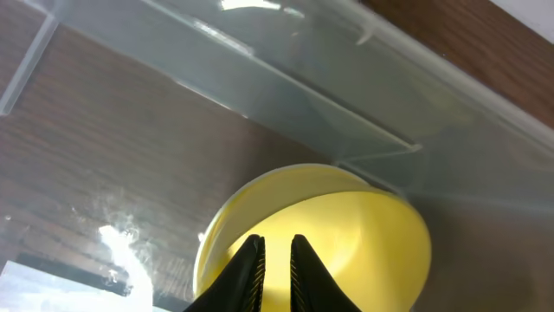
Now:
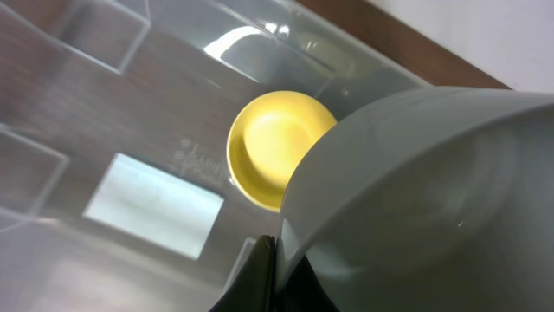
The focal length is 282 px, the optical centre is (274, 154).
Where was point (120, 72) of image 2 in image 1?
[3, 112]
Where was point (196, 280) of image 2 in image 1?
out of view
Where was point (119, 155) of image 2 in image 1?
[11, 265]
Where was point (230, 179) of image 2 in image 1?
hidden
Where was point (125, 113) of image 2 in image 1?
[19, 187]
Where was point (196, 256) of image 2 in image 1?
out of view
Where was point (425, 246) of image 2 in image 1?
out of view
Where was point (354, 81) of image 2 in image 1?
[457, 164]
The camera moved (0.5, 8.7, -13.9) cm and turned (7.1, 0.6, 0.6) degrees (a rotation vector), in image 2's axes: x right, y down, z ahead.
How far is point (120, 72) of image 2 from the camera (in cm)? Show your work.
In image 1: (3, 112)
Lens distortion: small
With the camera's turn undone = (3, 112) rotated by (-7.1, -0.6, -0.6) degrees = (0, 150)
Disparity in x = 0 - 120 = -120 px
Pixels from centre = 0 - 274 = -274 px
Depth = (focal length · move right - pixels from centre · move ahead) / disparity = (282 · 0.5 - (-274) · (-13.9)) / (-120) = (141 - 3808.6) / (-120) = -3667.6 / (-120) = 30.6 cm
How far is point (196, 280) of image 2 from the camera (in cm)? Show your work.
In image 1: out of view, so can't triangulate
Estimated depth ≈ 30.3 cm
